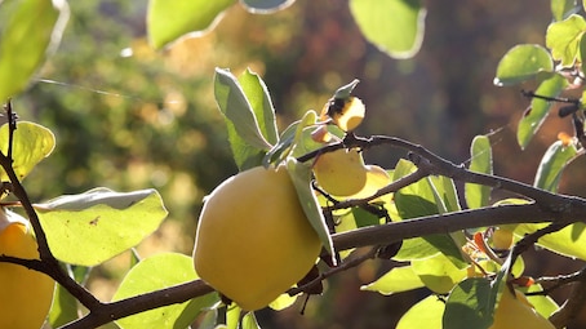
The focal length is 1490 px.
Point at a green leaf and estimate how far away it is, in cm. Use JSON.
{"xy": [100, 223], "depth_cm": 87.5}
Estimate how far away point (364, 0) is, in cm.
58.9
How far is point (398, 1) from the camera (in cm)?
58.8
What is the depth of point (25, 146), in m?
0.91
